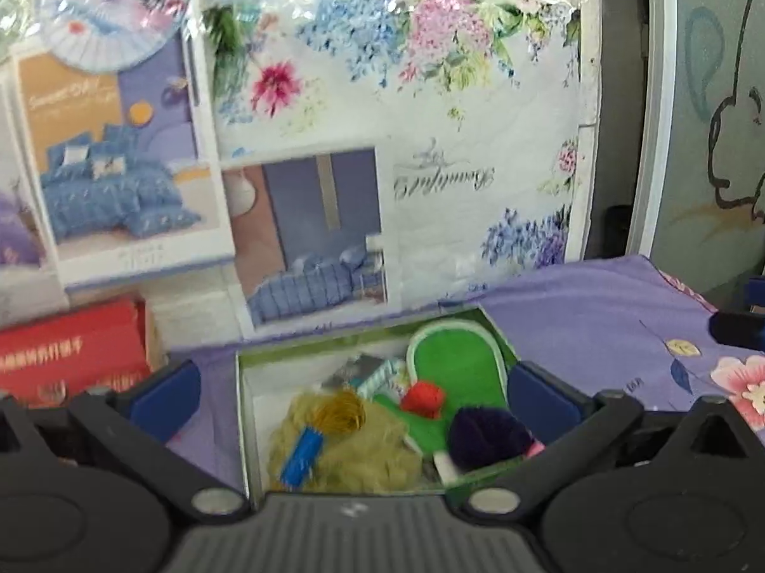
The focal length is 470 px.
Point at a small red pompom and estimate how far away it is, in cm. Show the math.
Location: (423, 397)
Endpoints: (405, 392), (444, 405)
Span in the image = sqrt((444 - 405)^2 + (405 - 392)^2) = 41 px
Real span: about 3.9 cm
Distance from the camera = focal length * real span / span in the image = 470 * 3.9 / 41 = 44.7 cm
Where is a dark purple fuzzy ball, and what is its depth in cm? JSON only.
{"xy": [490, 433], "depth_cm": 37.4}
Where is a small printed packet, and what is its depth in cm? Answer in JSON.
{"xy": [377, 379], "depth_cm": 47.2}
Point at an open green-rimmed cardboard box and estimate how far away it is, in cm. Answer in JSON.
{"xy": [242, 398], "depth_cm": 45.1}
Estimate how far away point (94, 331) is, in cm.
39.8
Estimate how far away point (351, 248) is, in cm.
55.5
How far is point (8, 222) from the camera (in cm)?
41.8
